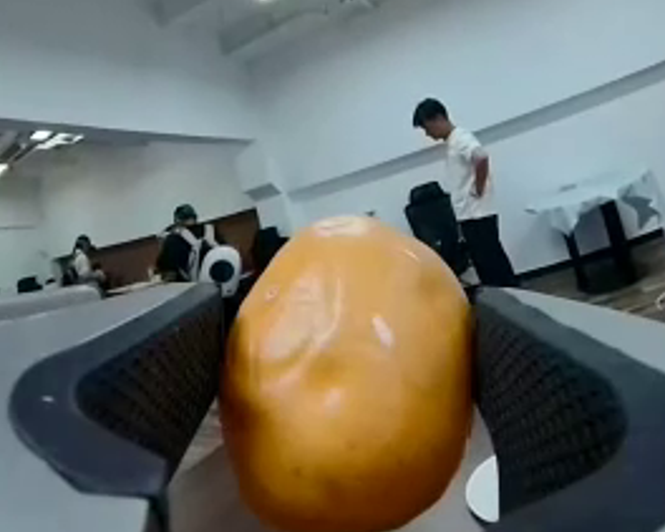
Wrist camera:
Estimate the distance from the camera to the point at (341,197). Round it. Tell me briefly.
429 cm, roughly.
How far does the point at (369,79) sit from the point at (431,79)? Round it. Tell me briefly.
~70 cm
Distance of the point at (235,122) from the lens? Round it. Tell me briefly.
Maybe 401 cm.
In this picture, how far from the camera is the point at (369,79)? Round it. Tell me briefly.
372 cm from the camera.
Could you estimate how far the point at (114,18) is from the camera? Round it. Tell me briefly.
It's 261 cm away.
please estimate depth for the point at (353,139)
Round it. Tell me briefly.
About 400 cm from the camera.
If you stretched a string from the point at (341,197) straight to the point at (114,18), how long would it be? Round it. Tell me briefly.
I get 297 cm.
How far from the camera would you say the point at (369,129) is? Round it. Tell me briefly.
389 cm or so.
